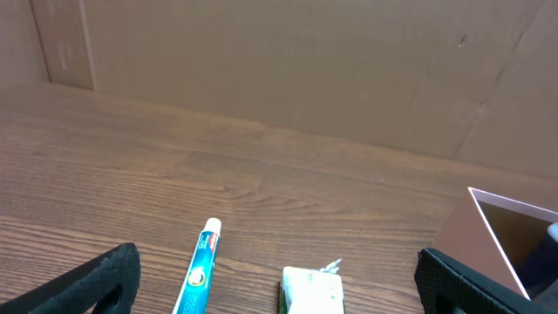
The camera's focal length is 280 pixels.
The left-right offset of the green-white packet at x=310, y=295 with respect to the end effector is 2.8 centimetres right.
The TCP, moving up or down in the tool frame to center on the green-white packet at x=310, y=295, needs to go 14.3 centimetres down.
Ignoring sideways offset, the toothpaste tube at x=202, y=260 is ahead of the fingertips along the tool axis by 12.7 centimetres.
In camera coordinates, the green-white packet at x=310, y=295 has a depth of 24.5 centimetres.
In this image, the toothpaste tube at x=202, y=260 sits on the gripper's left.
